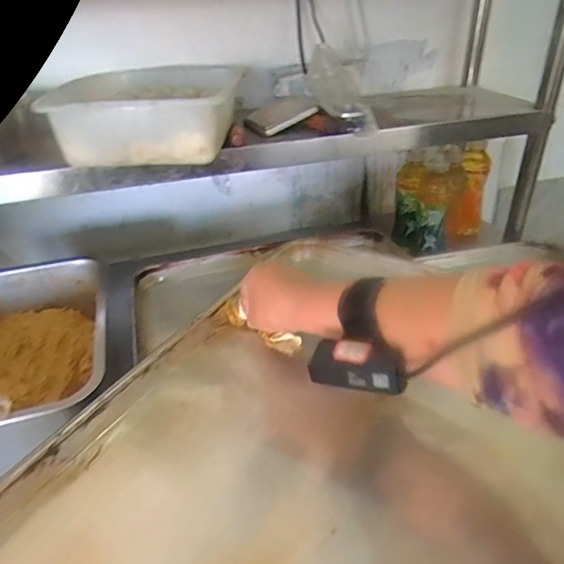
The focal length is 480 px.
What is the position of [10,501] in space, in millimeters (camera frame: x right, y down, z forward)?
(-205, 165, 361)

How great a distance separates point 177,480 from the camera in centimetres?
38.3

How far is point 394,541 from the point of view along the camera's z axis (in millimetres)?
345

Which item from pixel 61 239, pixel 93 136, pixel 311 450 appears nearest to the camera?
pixel 311 450

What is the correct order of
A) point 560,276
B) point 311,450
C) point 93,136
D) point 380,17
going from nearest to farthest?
1. point 560,276
2. point 311,450
3. point 93,136
4. point 380,17

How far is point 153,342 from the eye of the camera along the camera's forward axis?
0.616 metres

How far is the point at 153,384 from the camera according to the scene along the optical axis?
460 millimetres

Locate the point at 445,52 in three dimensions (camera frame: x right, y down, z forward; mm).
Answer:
(367, -514, 1071)

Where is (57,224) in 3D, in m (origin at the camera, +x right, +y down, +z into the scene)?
(-0.490, -0.126, 1.045)

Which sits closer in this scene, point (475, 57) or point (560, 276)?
point (560, 276)

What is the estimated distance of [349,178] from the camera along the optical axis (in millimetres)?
1180

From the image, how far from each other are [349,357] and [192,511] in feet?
0.545

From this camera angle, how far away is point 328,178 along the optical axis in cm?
117.4

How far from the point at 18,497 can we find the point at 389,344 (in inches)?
12.03

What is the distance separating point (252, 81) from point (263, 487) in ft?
2.787

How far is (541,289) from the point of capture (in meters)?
0.288

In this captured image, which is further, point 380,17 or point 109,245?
point 109,245

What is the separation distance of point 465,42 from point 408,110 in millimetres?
228

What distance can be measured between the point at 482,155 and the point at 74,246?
93.6cm

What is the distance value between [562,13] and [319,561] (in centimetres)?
88.4

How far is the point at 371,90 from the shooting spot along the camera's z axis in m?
1.133

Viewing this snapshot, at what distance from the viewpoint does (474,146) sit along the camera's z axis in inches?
40.24

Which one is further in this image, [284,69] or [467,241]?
[467,241]
